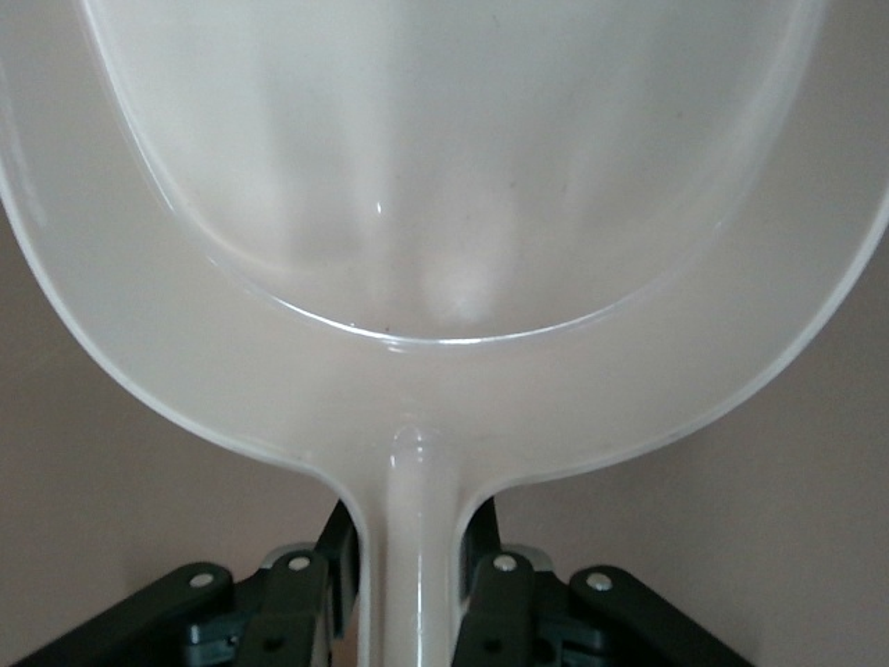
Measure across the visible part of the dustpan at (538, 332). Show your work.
Physical span ≈ 18.8 cm
Edges: (73, 332), (812, 333)
Span in the image = √((812 − 73)² + (333 − 332)²) = 739 px
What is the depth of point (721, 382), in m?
0.146
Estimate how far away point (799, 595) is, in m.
0.259
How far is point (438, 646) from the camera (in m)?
0.127
